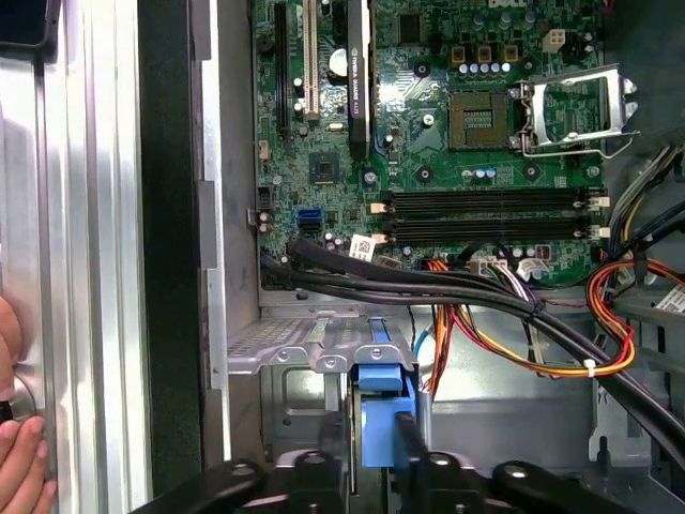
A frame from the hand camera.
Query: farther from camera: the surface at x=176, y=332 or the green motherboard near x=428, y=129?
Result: The green motherboard near x=428, y=129.
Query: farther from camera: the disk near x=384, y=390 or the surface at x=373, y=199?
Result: The surface at x=373, y=199.
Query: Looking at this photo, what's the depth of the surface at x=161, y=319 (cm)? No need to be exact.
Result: 15 centimetres.
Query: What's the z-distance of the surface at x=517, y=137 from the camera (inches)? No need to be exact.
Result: 12 inches.
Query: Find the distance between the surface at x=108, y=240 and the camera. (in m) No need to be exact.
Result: 0.33 metres.
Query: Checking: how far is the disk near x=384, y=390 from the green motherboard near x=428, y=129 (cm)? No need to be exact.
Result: 20 centimetres.
